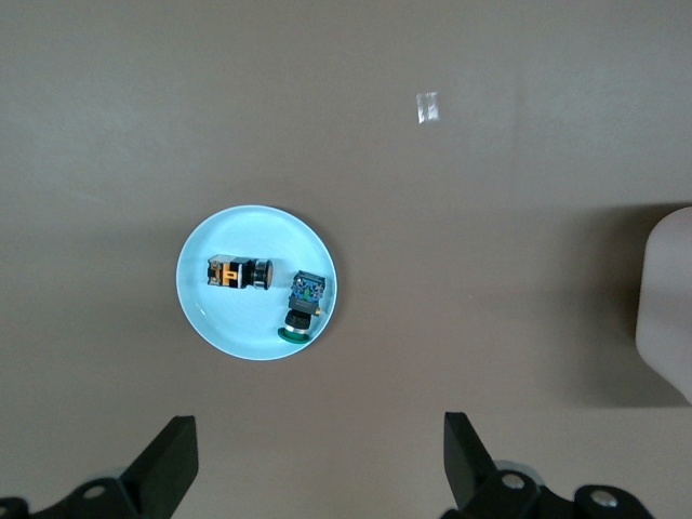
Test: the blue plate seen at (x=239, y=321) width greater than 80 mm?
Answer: Yes
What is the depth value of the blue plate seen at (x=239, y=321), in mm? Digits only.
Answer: 505
